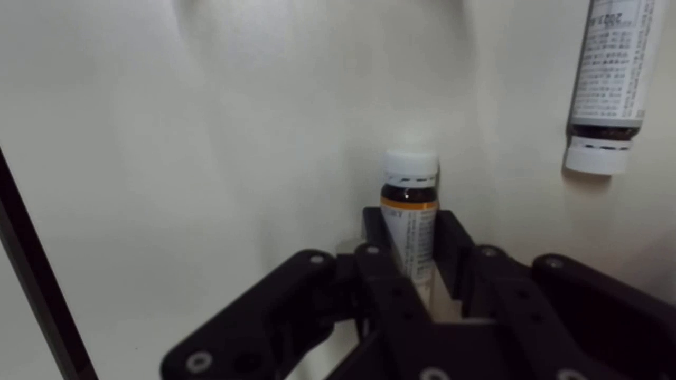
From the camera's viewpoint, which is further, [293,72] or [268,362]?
[293,72]

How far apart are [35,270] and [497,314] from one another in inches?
8.56

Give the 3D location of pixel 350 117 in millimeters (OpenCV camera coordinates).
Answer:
(5, -33, 173)

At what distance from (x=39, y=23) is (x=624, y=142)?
245mm

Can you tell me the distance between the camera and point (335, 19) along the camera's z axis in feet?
0.531

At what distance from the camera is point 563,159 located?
173 mm

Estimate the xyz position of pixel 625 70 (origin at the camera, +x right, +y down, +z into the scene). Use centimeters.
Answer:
(10.4, -4.4, 14.2)

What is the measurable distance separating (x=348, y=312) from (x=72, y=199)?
14.9 centimetres

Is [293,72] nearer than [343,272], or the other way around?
[343,272]

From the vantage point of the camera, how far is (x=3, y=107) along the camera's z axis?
0.576 ft

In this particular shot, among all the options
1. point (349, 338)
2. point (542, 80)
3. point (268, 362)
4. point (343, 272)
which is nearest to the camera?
point (268, 362)

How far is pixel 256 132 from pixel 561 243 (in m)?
0.152

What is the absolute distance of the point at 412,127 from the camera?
0.173 metres

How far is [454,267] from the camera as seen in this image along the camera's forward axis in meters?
0.145

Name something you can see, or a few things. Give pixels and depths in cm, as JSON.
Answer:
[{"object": "white-capped brown bottle", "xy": [410, 211], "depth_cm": 16.1}]

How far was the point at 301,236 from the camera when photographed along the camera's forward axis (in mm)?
188

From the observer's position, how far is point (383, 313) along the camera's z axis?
0.089 meters

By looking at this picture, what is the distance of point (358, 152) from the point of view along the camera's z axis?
17.6 cm
